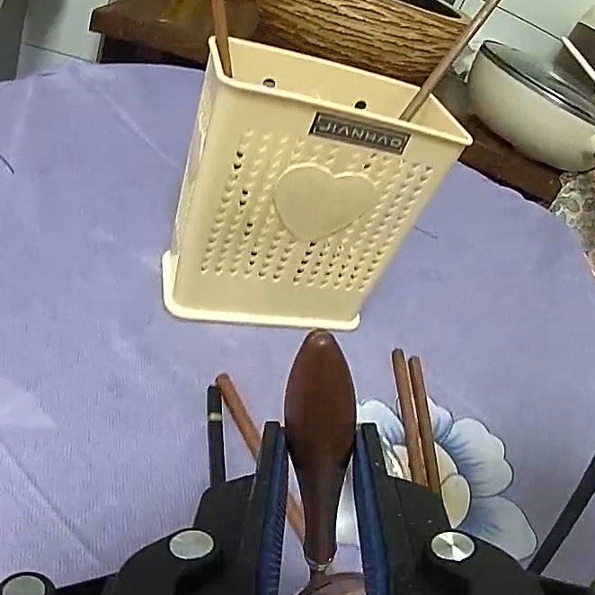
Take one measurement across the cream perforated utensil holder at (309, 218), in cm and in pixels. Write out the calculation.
Actual size ≈ 16.8 cm
Edge pixels: (289, 325), (345, 66)
Apparent size = √((345 − 289)² + (325 − 66)²) = 265 px
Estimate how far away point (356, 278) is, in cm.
34.9
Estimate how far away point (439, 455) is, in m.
0.323
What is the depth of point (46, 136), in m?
0.417
